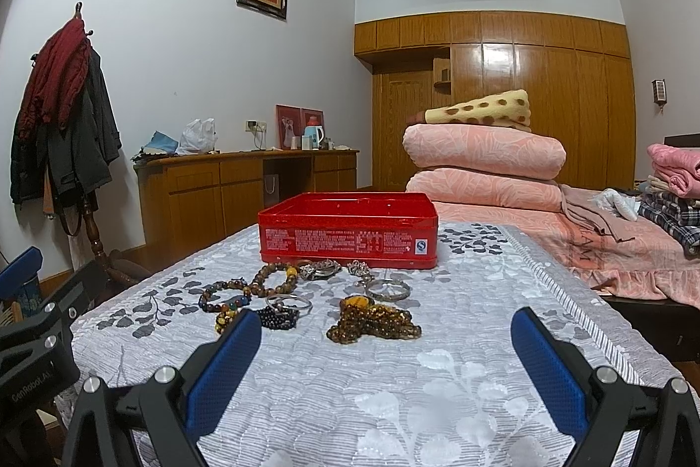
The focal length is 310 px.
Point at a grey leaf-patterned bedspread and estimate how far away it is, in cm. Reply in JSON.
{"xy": [375, 441], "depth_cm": 13.2}
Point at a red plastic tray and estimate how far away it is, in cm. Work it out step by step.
Location: (378, 228)
Edges: (259, 228), (436, 231)
Span in the image = sqrt((436 - 259)**2 + (231 - 228)**2) = 177 px
Physical span ~ 23.5 cm
Depth = focal length * physical span / span in the image = 310 * 23.5 / 177 = 41.2 cm
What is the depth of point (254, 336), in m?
0.103
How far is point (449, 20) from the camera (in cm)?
306.9
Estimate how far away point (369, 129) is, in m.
4.236
